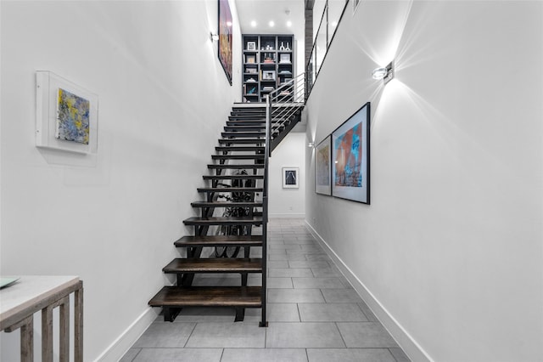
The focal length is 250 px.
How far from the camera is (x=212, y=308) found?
253 centimetres

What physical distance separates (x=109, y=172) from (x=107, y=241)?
47 cm

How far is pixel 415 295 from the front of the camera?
175cm

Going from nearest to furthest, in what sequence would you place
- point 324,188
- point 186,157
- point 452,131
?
point 452,131
point 186,157
point 324,188

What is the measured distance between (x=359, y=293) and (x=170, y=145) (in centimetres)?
267

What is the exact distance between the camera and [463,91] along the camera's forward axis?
129 cm

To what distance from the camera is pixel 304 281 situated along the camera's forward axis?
3215mm

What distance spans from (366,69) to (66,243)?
2.85 meters

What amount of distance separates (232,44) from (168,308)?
6.73m

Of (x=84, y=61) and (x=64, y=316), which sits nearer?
(x=64, y=316)

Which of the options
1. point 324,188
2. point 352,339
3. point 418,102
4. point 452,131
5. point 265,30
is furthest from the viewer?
point 265,30

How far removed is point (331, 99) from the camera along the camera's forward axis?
13.4ft

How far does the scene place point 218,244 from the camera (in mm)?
2758

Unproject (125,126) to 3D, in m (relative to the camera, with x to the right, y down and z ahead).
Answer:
(-1.11, -0.42, 1.92)

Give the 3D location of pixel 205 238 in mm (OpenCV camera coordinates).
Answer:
(-776, 676, 2980)

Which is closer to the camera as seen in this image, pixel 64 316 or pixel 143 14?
pixel 64 316

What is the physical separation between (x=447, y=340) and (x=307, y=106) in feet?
19.3

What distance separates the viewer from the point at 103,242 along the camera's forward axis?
1654 mm

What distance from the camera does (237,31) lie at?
7.85 m

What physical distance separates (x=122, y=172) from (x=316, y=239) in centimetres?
446

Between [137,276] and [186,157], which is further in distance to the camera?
[186,157]

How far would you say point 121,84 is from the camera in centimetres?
188

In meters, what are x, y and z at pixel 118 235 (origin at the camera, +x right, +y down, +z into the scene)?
(-1.10, 0.39, 1.82)
